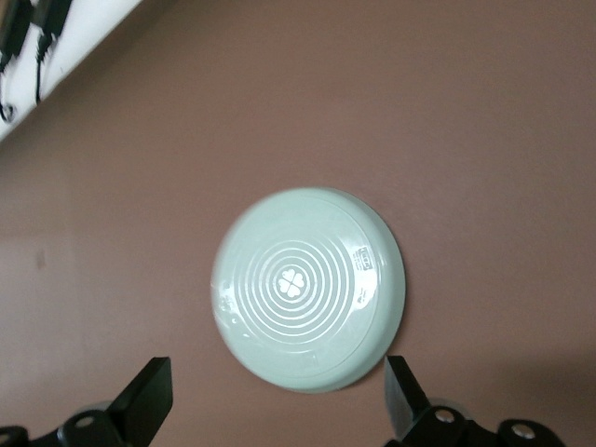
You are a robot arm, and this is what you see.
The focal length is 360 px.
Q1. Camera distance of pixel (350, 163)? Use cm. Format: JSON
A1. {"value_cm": 32.2}

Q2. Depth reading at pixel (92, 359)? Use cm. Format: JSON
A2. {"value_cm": 48.6}

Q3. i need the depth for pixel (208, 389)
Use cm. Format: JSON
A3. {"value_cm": 38.0}

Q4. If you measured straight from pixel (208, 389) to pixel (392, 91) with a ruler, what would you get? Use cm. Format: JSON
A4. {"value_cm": 34.6}

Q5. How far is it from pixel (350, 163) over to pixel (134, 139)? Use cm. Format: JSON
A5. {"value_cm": 31.9}

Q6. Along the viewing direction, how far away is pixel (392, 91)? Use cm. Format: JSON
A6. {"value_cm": 30.9}

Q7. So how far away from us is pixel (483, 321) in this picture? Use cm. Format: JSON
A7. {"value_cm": 25.8}

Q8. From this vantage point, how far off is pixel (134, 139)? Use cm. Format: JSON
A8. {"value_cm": 48.3}

